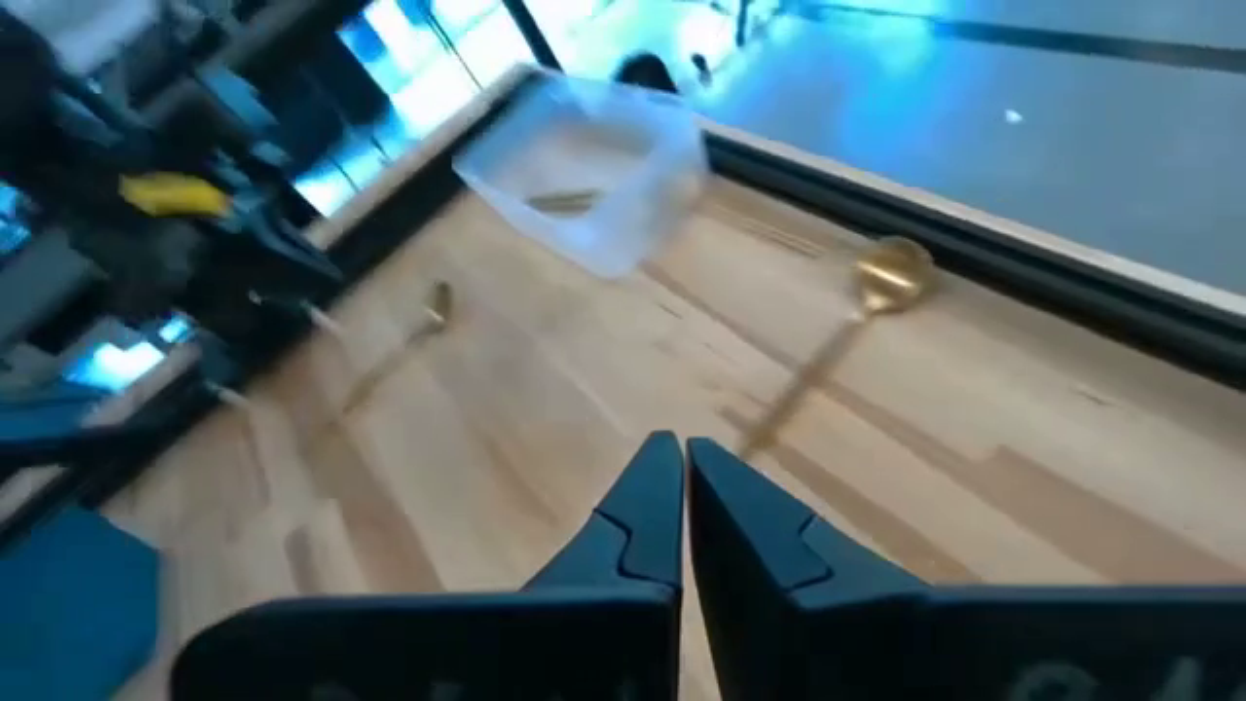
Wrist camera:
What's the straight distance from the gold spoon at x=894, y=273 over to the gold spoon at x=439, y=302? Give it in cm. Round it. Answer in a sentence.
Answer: I get 35 cm.
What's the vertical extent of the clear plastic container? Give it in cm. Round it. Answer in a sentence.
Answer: I'd say 6 cm.
